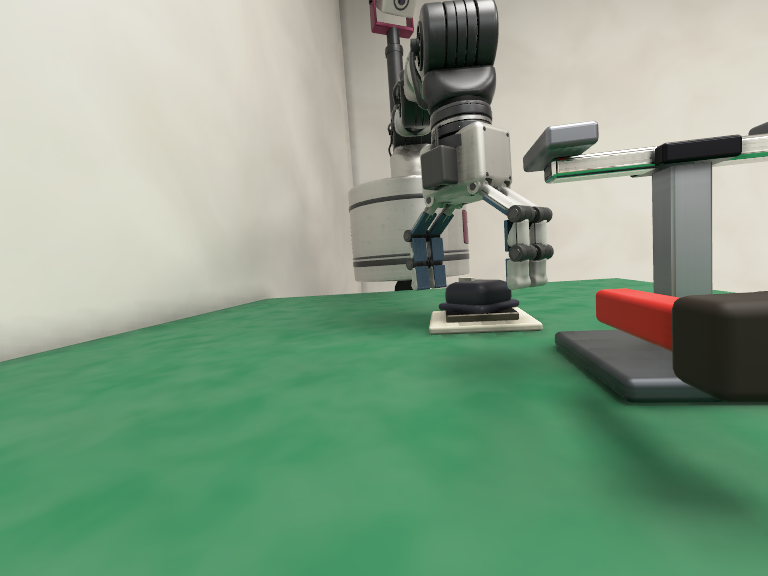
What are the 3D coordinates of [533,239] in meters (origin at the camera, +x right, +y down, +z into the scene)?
(0.137, -0.044, 0.323)

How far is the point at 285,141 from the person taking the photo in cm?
108.8

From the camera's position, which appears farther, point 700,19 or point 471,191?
point 700,19

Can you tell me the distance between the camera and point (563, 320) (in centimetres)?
36.3

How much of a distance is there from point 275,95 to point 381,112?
37.39 inches

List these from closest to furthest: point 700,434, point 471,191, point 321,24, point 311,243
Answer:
point 700,434 → point 471,191 → point 311,243 → point 321,24

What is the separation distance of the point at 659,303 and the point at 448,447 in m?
0.092

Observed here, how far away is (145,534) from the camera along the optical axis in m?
0.103

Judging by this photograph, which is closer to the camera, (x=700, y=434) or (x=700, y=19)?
(x=700, y=434)

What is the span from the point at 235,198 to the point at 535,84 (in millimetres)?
1630

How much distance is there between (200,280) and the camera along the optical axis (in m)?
0.671

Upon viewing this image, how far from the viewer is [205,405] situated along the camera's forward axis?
0.660 ft

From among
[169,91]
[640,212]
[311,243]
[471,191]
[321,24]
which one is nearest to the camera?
[471,191]

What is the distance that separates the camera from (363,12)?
1833 millimetres

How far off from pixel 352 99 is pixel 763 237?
6.835 ft

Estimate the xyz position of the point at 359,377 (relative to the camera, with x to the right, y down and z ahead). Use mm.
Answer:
(-16, 58, 230)

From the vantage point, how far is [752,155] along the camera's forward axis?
7.27 inches

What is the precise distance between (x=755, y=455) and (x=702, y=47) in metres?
2.296

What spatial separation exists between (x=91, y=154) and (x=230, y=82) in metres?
0.448

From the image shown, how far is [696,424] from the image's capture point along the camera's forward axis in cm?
14.1

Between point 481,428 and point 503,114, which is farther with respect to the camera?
point 503,114

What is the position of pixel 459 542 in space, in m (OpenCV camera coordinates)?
(0.020, 0.066, 0.092)

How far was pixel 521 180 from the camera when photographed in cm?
177.9
